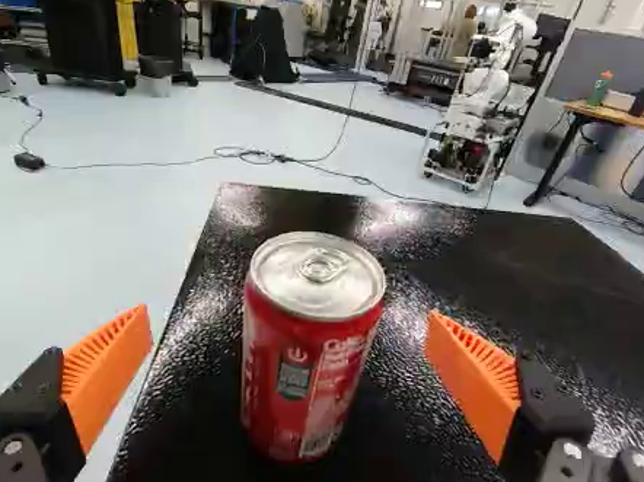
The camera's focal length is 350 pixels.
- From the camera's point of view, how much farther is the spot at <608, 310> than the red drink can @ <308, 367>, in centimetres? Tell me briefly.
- Something like 17.5 centimetres.
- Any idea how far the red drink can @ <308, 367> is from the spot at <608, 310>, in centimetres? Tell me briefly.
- Straight line: 31.8 centimetres.
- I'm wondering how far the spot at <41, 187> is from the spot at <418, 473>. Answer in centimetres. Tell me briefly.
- Close to 230.8 centimetres.
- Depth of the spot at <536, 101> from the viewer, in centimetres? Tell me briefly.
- 298.1 centimetres from the camera.
